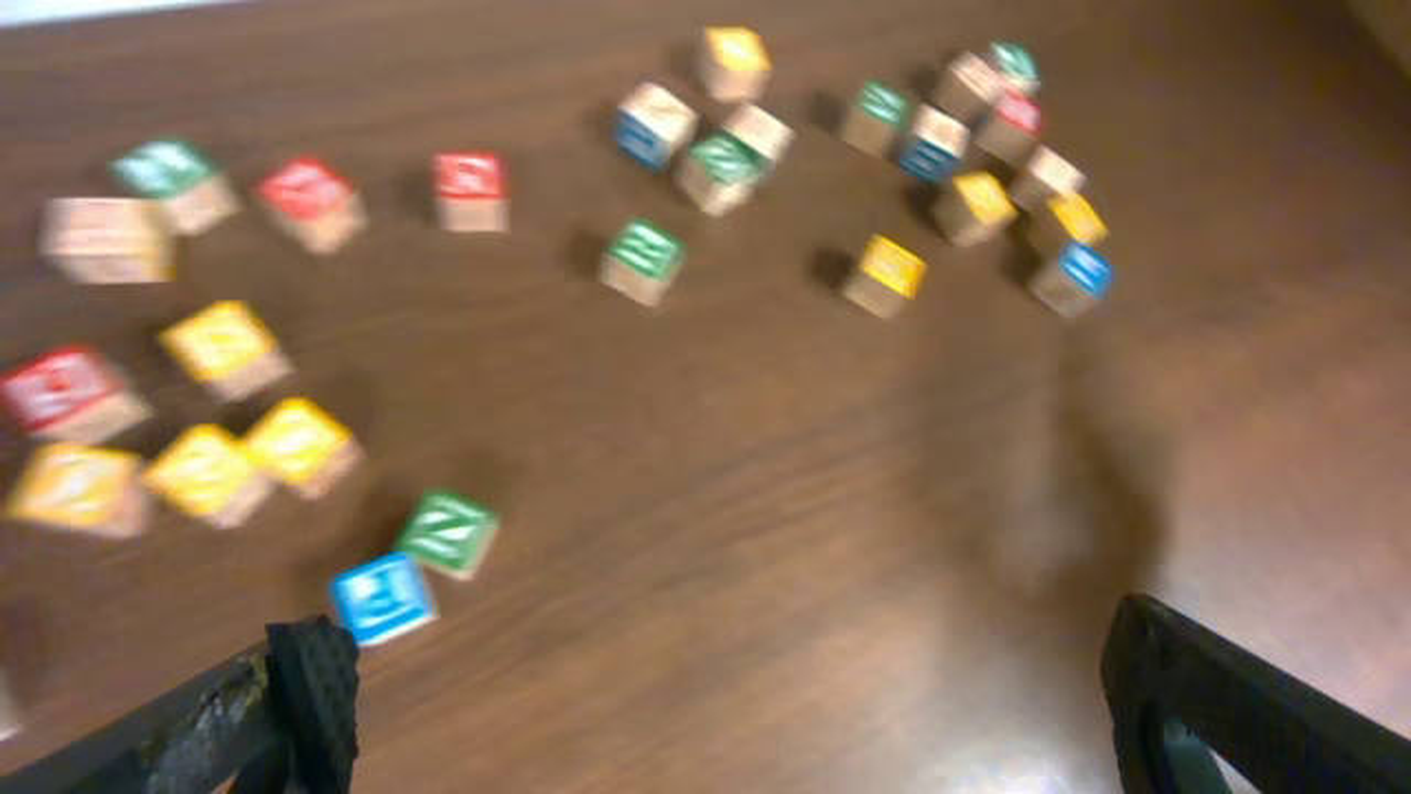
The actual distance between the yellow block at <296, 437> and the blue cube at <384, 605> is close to 0.085 metres.
